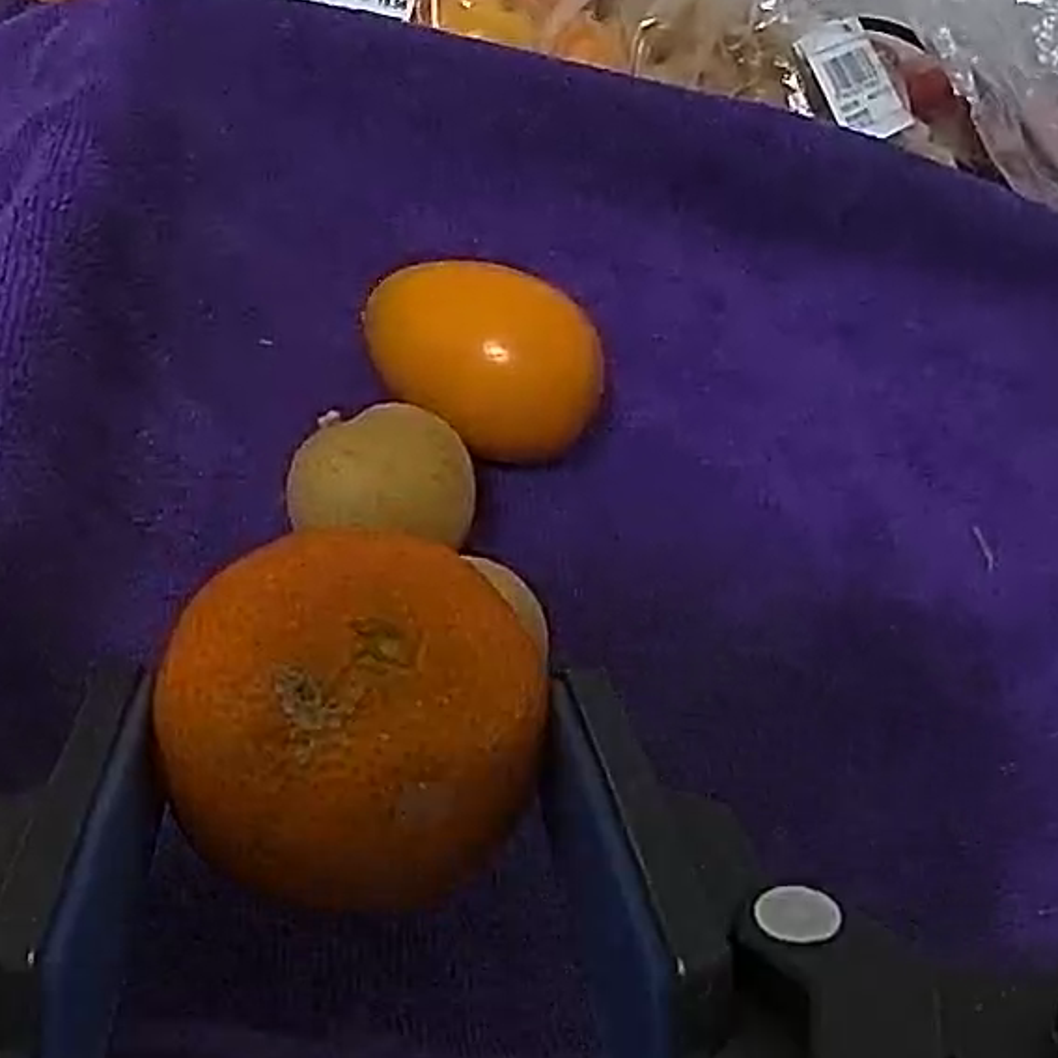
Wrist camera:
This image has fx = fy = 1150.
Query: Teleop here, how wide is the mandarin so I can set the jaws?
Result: approximately 0.039 m
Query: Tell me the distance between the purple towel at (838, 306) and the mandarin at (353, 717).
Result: approximately 0.200 m
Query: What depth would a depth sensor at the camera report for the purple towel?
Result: approximately 0.260 m
